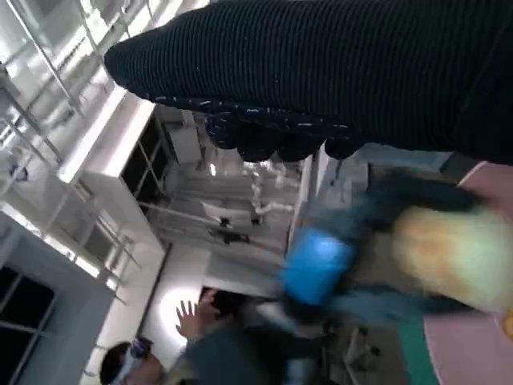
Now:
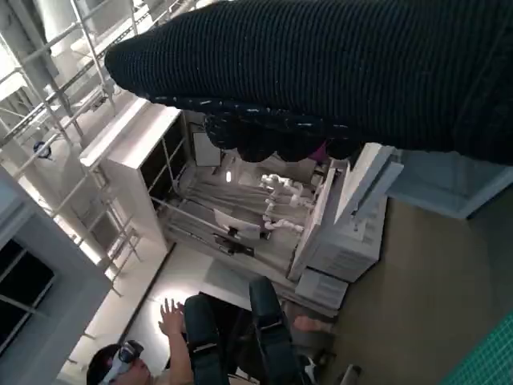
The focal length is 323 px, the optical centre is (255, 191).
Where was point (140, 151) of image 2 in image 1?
[118, 158]
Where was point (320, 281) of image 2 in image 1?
hidden
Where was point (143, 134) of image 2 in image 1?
[119, 141]
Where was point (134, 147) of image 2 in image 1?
[111, 155]
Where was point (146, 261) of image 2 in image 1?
[145, 265]
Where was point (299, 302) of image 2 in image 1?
hidden
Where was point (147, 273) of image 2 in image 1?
[148, 278]
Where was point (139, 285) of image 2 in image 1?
[143, 290]
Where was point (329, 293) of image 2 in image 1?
hidden
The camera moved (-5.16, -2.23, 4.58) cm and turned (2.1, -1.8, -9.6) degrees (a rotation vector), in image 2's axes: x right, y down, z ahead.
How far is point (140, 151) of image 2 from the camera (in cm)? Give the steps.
In image 1: (118, 158)
Lens distortion: small
Without the rotation = (118, 158) rotated by (-2.1, 1.8, 9.6) degrees = (137, 149)
Disparity in x = 137 − 140 = -3 px, too small to triangulate
Depth by eye ≈ 318.1 cm
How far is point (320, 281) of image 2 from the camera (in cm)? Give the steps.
In image 1: hidden, so can't triangulate
Depth by eye ≈ 389.6 cm
